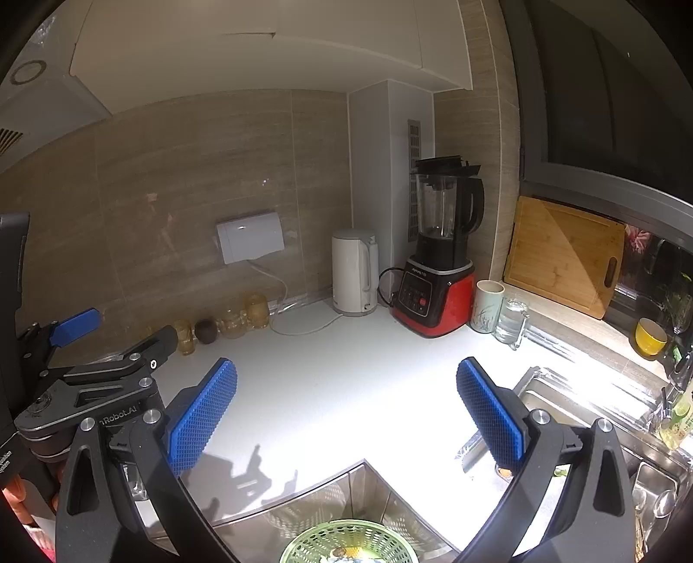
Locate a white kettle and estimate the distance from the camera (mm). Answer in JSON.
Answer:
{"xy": [354, 273], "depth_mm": 784}

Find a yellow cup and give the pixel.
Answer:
[649,335]

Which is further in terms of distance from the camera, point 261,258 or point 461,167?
point 261,258

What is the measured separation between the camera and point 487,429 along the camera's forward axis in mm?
78

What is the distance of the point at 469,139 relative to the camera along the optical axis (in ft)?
2.132

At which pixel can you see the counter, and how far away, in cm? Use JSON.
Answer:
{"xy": [347, 367], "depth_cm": 63.2}

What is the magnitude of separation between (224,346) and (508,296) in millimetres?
842

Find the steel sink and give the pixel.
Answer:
[584, 403]

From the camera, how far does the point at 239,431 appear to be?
17.80 inches

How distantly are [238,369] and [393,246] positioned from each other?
570 millimetres

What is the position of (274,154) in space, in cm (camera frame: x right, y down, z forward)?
(-20.6, -38.5, 70.2)

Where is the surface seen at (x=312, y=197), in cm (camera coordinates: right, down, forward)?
(-10.4, -28.3, 82.2)

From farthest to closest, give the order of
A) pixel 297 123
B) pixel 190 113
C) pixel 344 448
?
1. pixel 297 123
2. pixel 190 113
3. pixel 344 448

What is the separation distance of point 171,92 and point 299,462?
34.38 inches

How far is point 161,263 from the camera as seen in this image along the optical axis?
0.623 metres

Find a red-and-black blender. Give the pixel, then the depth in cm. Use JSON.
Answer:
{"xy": [437, 268], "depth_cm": 67.9}

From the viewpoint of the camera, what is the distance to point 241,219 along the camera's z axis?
0.699 metres

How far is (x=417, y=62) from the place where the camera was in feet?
1.463

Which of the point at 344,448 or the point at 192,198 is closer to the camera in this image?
the point at 344,448

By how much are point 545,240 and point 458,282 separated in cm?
35.1

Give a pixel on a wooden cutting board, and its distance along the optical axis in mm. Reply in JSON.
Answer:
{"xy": [563, 256], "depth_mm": 613}

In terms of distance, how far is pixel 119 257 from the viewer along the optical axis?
1.777ft

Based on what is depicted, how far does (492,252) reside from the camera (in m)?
0.711
